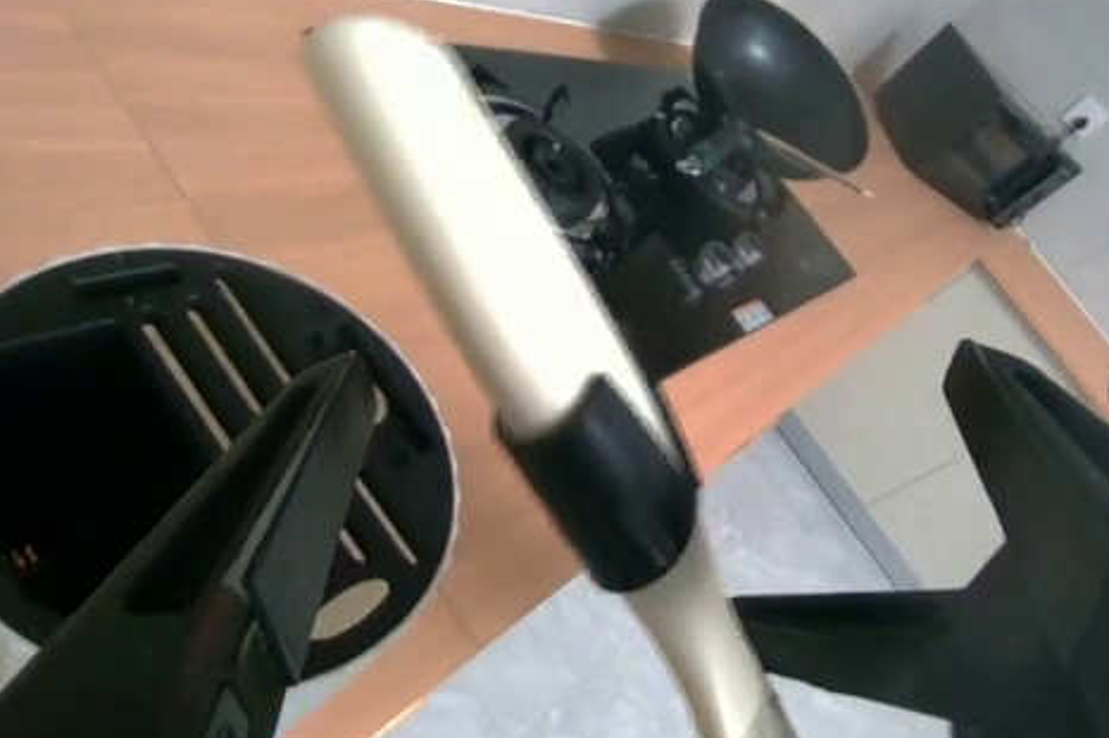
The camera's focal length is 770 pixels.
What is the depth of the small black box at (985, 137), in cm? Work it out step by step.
Actual size ≈ 43.9 cm
Edge pixels: (895, 72), (1057, 189)
Apparent size = √((1057 - 895)² + (189 - 72)²) = 200 px
Depth = focal length × actual size / apparent size = 770 × 43.9 / 200 = 169.0 cm
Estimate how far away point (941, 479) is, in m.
1.89
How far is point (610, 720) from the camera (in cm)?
157.0
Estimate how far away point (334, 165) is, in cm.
58.2
